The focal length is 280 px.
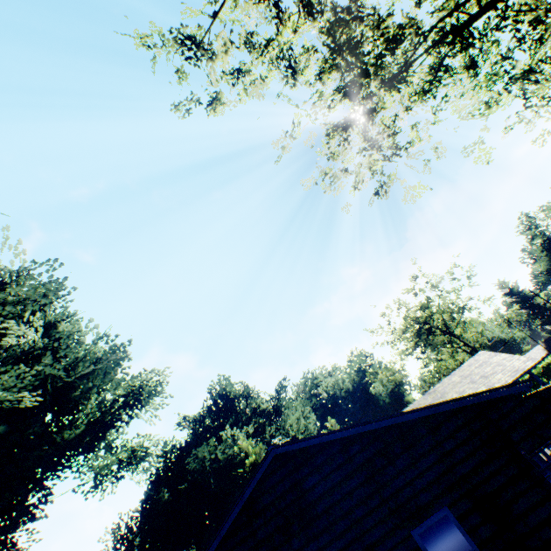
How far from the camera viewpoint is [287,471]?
8157 millimetres

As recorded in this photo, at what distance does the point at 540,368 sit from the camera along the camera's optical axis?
53.0m

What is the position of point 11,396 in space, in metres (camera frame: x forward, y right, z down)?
(18.51, -17.49, 8.03)

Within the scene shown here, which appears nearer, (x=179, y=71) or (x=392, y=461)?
(x=392, y=461)

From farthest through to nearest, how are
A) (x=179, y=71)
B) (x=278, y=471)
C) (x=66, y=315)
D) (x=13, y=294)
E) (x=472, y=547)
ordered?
1. (x=66, y=315)
2. (x=13, y=294)
3. (x=179, y=71)
4. (x=278, y=471)
5. (x=472, y=547)

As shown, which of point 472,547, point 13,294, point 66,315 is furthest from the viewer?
point 66,315

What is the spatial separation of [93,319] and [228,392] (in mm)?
29343

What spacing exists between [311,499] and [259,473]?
1.56 metres

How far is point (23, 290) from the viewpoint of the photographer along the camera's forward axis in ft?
75.8

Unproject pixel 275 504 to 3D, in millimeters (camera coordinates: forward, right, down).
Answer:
(7914, -13, 6467)

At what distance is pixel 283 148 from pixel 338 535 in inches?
497

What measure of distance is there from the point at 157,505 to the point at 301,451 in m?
38.2

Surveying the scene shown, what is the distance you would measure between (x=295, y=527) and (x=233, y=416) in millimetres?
40165

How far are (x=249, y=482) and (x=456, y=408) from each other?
5.84 meters

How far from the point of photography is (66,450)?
2612cm

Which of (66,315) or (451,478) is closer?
(451,478)

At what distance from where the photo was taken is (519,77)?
399 inches

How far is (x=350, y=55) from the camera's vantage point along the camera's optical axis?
1079 cm

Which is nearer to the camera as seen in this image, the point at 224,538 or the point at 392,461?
the point at 392,461

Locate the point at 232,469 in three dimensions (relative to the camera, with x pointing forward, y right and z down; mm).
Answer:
(36513, -5656, 25286)

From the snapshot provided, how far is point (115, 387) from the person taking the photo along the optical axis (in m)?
30.3

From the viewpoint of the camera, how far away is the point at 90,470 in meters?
27.3

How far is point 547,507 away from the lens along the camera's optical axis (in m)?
5.86
